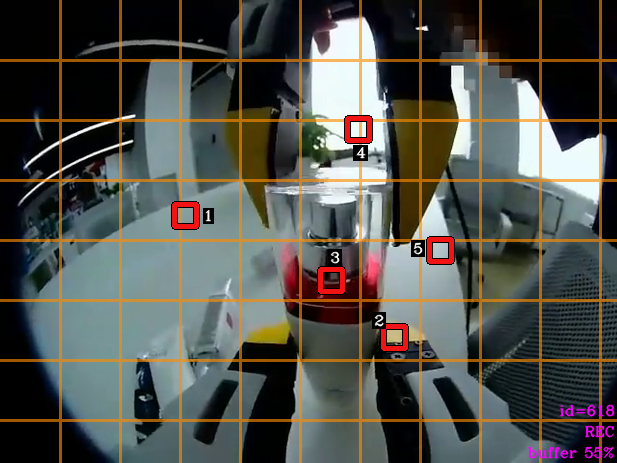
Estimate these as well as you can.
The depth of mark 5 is 33.5 cm.
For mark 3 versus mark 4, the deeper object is mark 4.
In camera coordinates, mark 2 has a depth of 8.4 cm.
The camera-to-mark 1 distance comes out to 60.2 cm.
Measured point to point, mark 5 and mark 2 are 30.5 cm apart.
